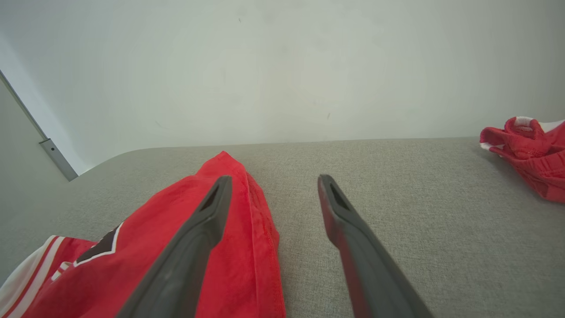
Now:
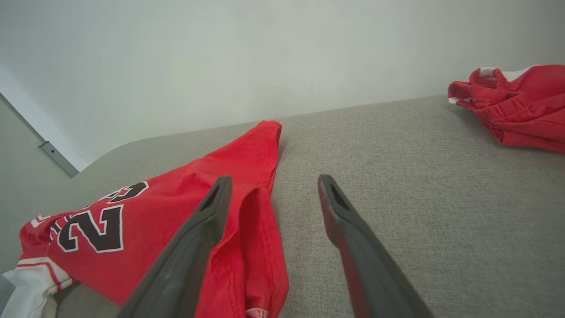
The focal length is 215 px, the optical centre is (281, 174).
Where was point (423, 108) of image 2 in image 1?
[452, 150]
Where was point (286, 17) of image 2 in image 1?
[312, 46]
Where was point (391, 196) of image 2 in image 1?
[435, 246]
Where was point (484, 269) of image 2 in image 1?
out of view
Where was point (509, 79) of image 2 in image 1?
[545, 131]
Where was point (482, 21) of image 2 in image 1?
[506, 70]
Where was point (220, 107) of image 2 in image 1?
[233, 124]
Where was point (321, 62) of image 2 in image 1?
[342, 92]
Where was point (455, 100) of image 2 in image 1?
[488, 146]
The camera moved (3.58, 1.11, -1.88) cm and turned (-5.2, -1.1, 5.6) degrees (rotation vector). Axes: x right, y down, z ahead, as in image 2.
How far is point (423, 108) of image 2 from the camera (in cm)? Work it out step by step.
Same point in image 1: (452, 150)
Lens distortion: small
Corrected for the turn = (452, 150) rotated by (5.2, 1.1, -5.6) degrees = (458, 112)
Shift in x = 458 - 423 = 35 px
Pixels from centre = 458 - 281 = 177 px
Depth = (focal length * move right - pixels from centre * move ahead) / shift = (215 * 3.58 - 177 * (-1.88)) / 35 = (769.7 - (-332.76)) / 35 = 1102.46 / 35 = 31.5 cm
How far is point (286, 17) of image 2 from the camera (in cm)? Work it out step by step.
Same point in image 1: (312, 46)
Lens distortion: small
Corrected for the turn = (312, 46) rotated by (5.2, 1.1, -5.6) degrees = (304, 15)
Shift in x = 304 - 286 = 18 px
Pixels from centre = 304 - 281 = 23 px
Depth = (focal length * move right - pixels from centre * move ahead) / shift = (215 * 3.58 - 23 * (-1.88)) / 18 = (769.7 - (-43.24)) / 18 = 812.94 / 18 = 45.2 cm
